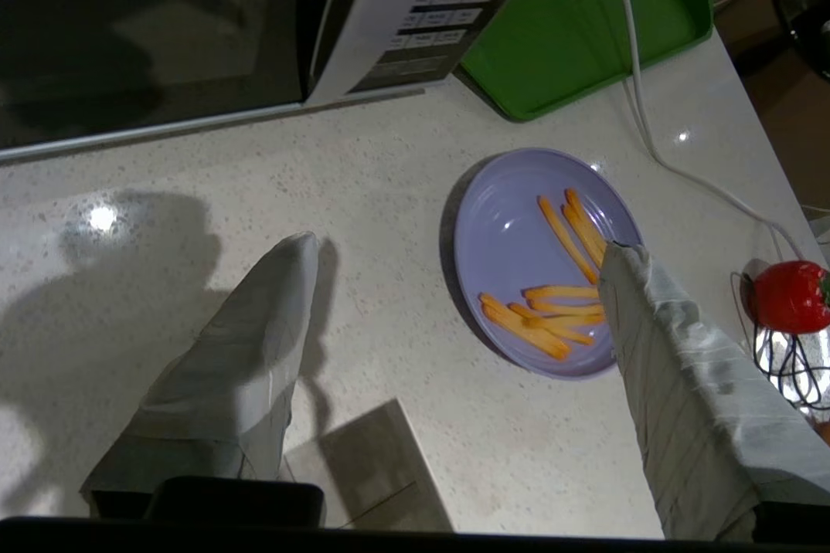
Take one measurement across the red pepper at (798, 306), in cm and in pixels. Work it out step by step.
Physical span: about 7.0 cm
Edge pixels: (798, 260), (798, 333)
Apparent span = 333 - 260 = 73 px
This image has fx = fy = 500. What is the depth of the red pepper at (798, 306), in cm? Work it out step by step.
Depth = focal length * physical span / apparent span = 500 * 7.0 / 73 = 47.9 cm
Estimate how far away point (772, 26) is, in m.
1.19
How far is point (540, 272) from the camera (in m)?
0.42
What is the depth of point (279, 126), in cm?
36.9
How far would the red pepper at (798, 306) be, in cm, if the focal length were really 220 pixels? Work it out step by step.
Depth = focal length * physical span / apparent span = 220 * 7.0 / 73 = 21.1 cm
